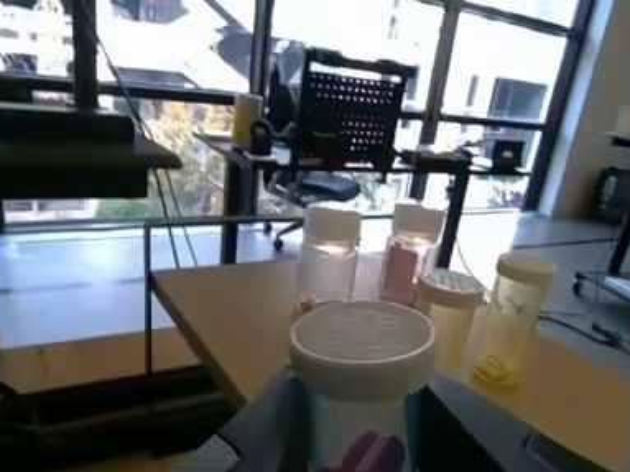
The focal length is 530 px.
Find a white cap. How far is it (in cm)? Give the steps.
Pixel: (362, 342)
Edges: (290, 355), (434, 349)
Span in the image = √((434 - 290)² + (355 - 349)²) = 144 px
True span ≈ 2.5 cm
Distance from the camera = focal length · true span / span in the image = 530 · 2.5 / 144 = 9.2 cm
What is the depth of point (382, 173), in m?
2.288
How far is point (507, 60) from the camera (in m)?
4.386
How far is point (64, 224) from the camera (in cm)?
324.2
